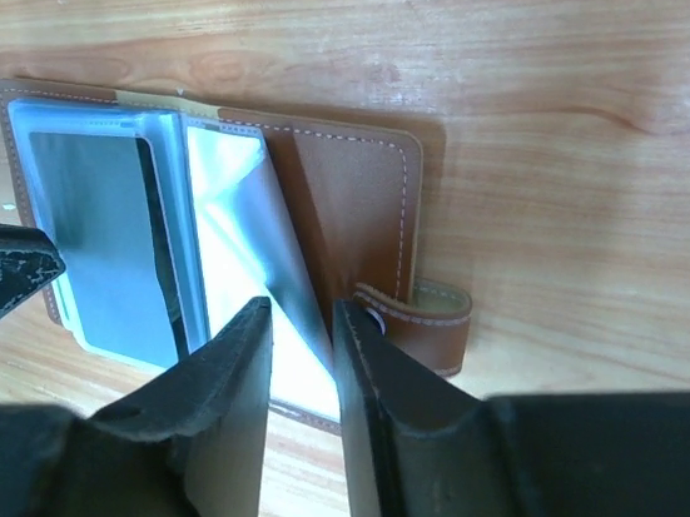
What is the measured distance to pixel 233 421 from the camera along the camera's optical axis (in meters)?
0.083

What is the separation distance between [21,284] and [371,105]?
0.428 ft

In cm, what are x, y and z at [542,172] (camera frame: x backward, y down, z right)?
(-12.4, -2.0, 4.5)

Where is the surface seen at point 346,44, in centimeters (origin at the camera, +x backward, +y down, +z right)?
(-12.9, -5.2, 0.0)

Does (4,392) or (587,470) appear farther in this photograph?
(4,392)

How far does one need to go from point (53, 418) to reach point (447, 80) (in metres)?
0.112

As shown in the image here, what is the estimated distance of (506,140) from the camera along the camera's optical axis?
124 mm

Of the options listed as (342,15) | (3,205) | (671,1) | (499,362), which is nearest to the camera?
(671,1)

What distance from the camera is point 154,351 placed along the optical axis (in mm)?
190

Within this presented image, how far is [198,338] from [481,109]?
0.116 metres

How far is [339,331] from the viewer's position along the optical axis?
13.7cm

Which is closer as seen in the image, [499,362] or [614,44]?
[614,44]

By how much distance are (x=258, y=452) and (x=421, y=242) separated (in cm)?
6.7

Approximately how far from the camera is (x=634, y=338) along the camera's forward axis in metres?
0.132

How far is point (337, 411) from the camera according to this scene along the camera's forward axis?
0.588 feet

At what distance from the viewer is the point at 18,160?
198mm

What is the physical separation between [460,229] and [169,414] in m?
0.091

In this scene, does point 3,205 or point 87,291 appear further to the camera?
point 3,205

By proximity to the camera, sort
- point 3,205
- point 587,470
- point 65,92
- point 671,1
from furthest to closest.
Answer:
point 3,205
point 65,92
point 671,1
point 587,470

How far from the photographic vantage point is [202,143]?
0.150 m

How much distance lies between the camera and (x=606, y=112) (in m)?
0.114

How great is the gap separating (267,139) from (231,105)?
0.016 meters

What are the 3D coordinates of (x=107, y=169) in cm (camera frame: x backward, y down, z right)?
(-16.2, -2.8, -7.4)
